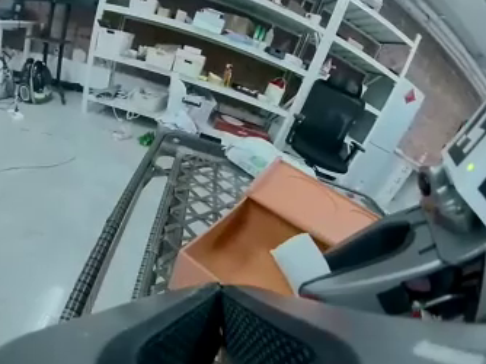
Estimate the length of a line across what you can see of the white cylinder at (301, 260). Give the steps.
Physical span ≈ 3.3 cm
Edge pixels: (282, 272), (319, 250)
Apparent span = √((319 - 282)² + (272 - 250)²) = 43 px
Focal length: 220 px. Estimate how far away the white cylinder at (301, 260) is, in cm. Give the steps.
Distance from the camera = focal length · physical span / apparent span = 220 · 3.3 / 43 = 16.9 cm
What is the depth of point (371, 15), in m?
1.512
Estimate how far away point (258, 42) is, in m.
1.729
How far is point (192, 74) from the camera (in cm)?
180.4
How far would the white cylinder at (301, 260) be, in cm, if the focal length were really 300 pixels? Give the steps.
Distance from the camera = focal length · physical span / apparent span = 300 · 3.3 / 43 = 23.0 cm
